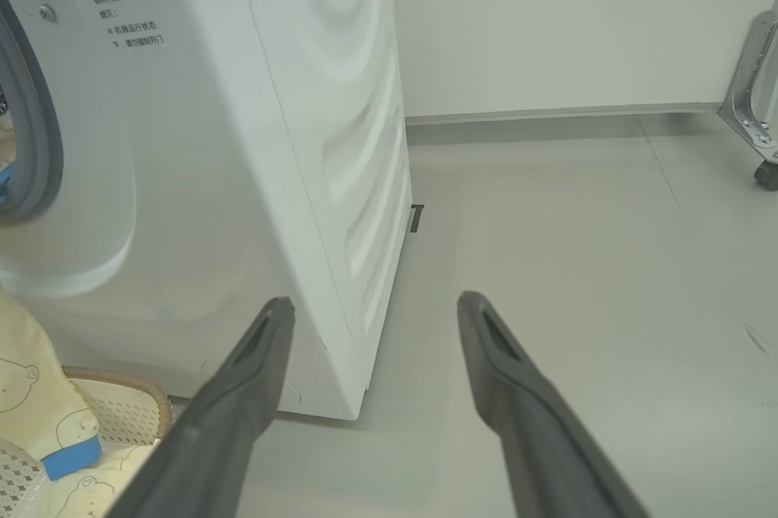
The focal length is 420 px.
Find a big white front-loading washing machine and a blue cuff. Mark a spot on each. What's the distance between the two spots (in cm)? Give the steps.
Big white front-loading washing machine: at (189, 72), depth ≈ 20.2 cm
Blue cuff: at (81, 454), depth ≈ 43.9 cm
Offset in the image plane ≈ 38.2 cm
Depth offset = 43.9 − 20.2 = 23.7 cm
Straight-line distance = √(offset in the image plane² + depth offset²) = √(38.2² + 23.7²) = 45.0 cm
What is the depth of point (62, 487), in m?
0.427
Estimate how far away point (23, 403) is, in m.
0.407
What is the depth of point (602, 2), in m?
0.638
